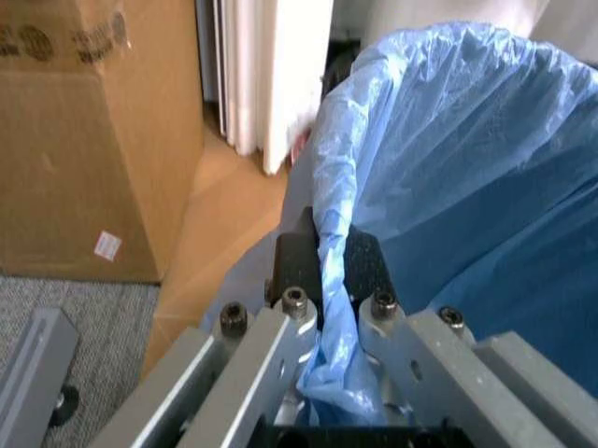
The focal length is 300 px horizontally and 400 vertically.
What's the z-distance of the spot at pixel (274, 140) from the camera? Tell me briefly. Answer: Around 668 mm.
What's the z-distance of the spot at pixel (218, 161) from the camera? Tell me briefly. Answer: Around 726 mm.
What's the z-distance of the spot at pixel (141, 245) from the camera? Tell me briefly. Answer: Around 478 mm.
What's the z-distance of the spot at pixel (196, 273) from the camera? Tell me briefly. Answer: Around 566 mm.
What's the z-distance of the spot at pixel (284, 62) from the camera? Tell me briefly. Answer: Around 601 mm.
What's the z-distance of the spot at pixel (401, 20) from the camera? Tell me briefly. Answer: Around 634 mm.
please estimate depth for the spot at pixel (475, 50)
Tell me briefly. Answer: Approximately 151 mm.
